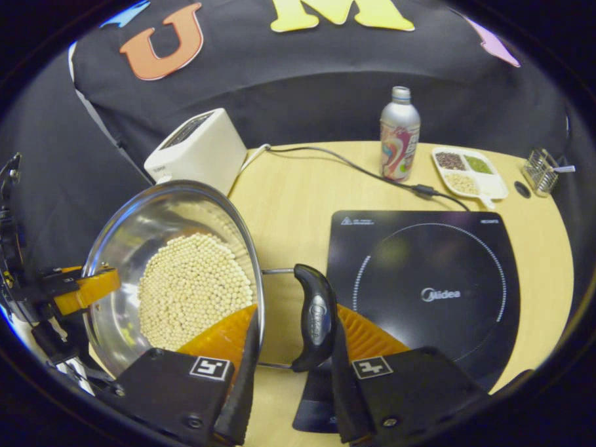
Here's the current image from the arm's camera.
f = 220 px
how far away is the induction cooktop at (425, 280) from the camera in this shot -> That's 7.9 inches.
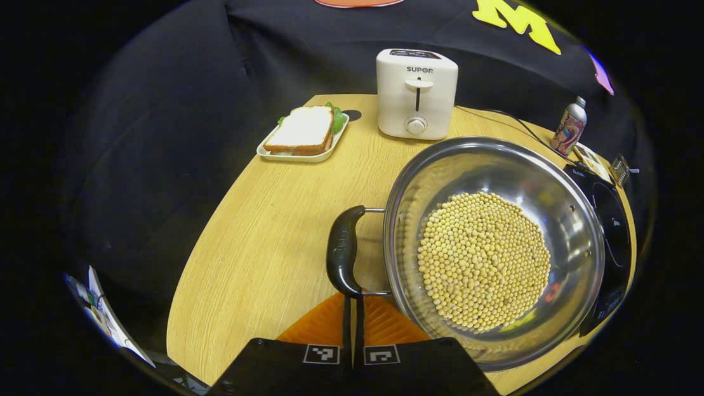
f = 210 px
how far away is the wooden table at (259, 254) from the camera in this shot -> That's 8.4 inches.
